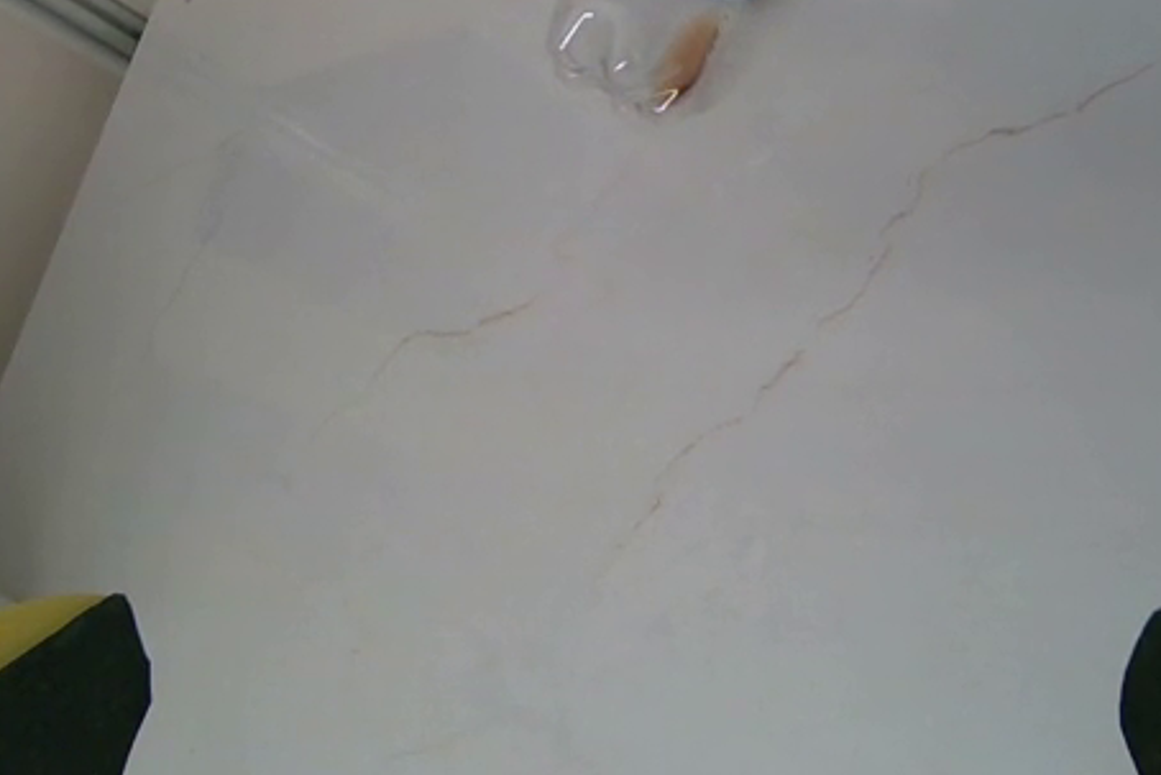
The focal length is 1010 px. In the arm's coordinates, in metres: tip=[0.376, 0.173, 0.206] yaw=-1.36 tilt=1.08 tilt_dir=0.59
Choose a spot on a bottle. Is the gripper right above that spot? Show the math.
Bottle: at (650, 1)
Where the gripper would land: (1095, 759)
Offset right in the picture ≈ -0.088 m
Offset up in the picture ≈ 0.243 m
Picture right, in the arm's axes = (cos(yaw), sin(yaw)) = (cos(-1.36), sin(-1.36)) = (0.209, -0.978)
Picture up, in the arm's axes = (-sin(yaw), cos(yaw)) = (0.978, 0.209)
Move = offset right × picture right + offset up × picture up = -0.088 × (0.209, -0.978) + 0.243 × (0.978, 0.209) = (0.219, 0.137) m
Target = tip + move = (0.376, 0.173) + (0.219, 0.137) = (0.595, 0.310) m
Length of the move = √(0.219² + 0.137²) = 0.258 m
Lined up (within 0.02 m)? 0.258 ≥ 0.02, so no
